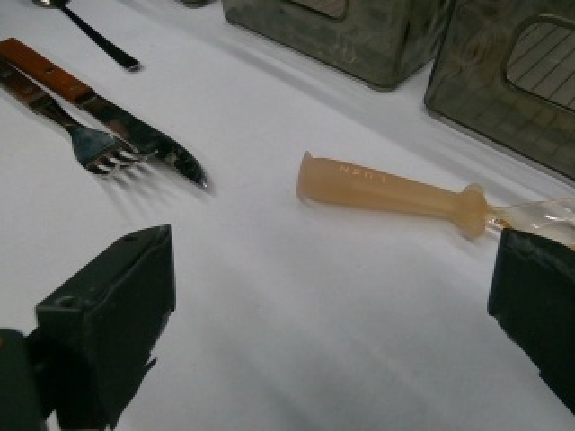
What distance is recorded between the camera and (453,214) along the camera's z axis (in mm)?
163

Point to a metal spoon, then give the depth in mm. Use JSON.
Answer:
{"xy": [96, 33], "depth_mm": 284}

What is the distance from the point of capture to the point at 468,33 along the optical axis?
172 millimetres

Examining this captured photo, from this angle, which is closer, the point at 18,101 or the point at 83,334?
the point at 83,334

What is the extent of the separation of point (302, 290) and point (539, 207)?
0.362 ft

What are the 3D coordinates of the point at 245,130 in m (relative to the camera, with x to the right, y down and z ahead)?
(-0.022, -0.045, 0.208)

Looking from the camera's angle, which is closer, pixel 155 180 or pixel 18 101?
pixel 155 180

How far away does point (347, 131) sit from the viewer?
0.204 meters

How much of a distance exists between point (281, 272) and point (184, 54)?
7.14 inches

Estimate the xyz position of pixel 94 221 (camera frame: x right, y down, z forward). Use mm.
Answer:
(-84, 3, 172)

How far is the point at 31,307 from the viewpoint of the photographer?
146mm

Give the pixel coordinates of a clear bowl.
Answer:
(566, 219)

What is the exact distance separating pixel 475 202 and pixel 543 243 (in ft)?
0.281

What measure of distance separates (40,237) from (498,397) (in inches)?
7.23

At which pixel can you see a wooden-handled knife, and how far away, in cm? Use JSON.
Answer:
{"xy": [105, 108], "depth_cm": 21.5}

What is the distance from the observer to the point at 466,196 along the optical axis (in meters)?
0.164

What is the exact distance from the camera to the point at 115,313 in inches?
2.60

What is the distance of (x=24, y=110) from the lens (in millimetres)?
226

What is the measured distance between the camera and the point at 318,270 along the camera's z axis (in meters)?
0.152

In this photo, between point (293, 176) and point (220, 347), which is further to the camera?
point (293, 176)

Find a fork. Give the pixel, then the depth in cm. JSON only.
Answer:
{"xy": [56, 108], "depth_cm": 21.7}
